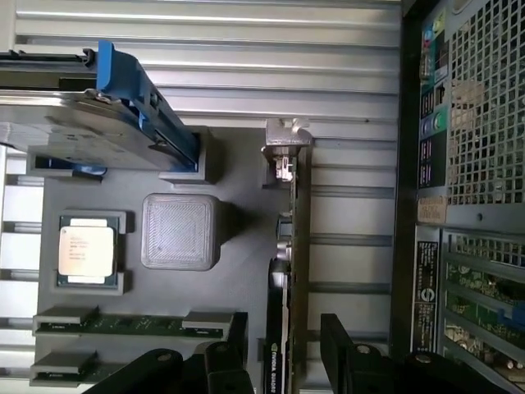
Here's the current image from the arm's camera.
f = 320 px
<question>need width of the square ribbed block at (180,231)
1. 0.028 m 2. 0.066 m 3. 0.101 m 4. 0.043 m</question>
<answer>1</answer>
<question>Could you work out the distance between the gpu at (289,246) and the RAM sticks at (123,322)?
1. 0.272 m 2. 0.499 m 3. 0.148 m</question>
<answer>3</answer>
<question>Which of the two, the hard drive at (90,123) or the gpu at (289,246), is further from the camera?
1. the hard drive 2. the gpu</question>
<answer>2</answer>
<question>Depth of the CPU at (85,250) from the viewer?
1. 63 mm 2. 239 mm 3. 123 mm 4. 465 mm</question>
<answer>2</answer>
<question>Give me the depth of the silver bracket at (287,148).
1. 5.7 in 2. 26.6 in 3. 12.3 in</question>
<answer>1</answer>
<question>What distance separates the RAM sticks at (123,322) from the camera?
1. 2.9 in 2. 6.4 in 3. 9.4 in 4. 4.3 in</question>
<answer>3</answer>
